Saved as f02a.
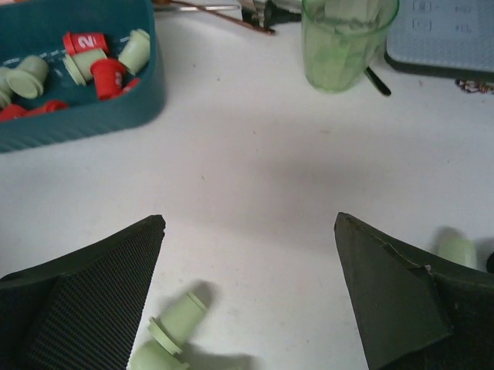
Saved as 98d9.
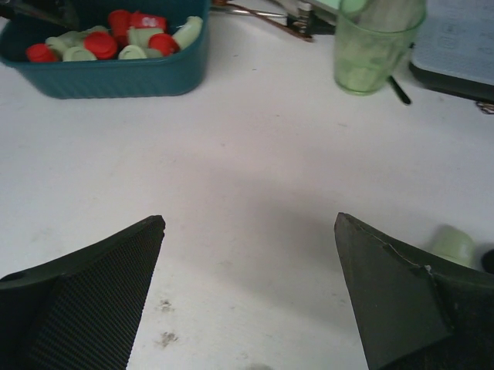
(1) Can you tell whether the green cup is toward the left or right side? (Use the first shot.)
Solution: Left
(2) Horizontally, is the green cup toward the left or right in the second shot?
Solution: Right
